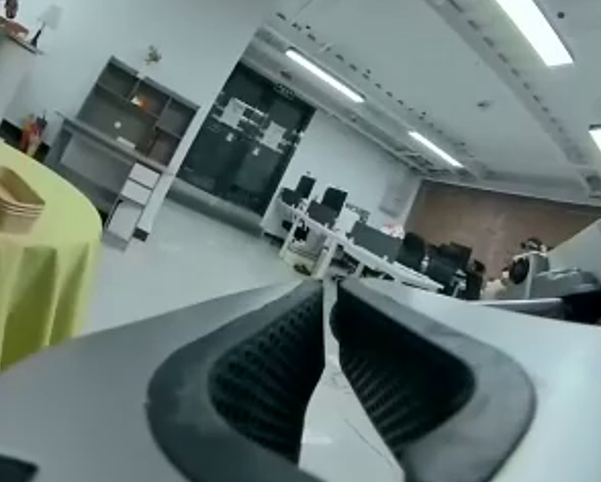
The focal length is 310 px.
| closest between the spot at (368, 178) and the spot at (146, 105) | spot at (146, 105) |
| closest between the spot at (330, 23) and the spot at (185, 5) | spot at (185, 5) |
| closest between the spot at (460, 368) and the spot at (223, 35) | spot at (460, 368) |
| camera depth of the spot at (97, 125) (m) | 2.15 |
